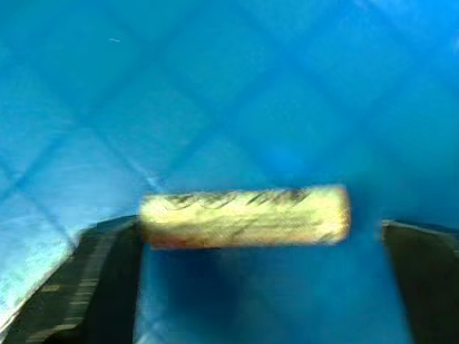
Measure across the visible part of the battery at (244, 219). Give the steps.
True size ≈ 1.3 cm
Endpoints: (243, 192), (246, 245)
Apparent size = √((246 − 243)² + (245 − 192)²) = 53 px
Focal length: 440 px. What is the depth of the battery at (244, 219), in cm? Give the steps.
Depth = focal length × true size ÷ apparent size = 440 × 1.3 ÷ 53 = 10.8 cm
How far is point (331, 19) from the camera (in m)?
0.119
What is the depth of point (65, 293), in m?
0.067
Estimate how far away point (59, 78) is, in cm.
12.3
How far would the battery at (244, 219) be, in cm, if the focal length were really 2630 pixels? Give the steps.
Depth = focal length × true size ÷ apparent size = 2630 × 1.3 ÷ 53 = 64.5 cm
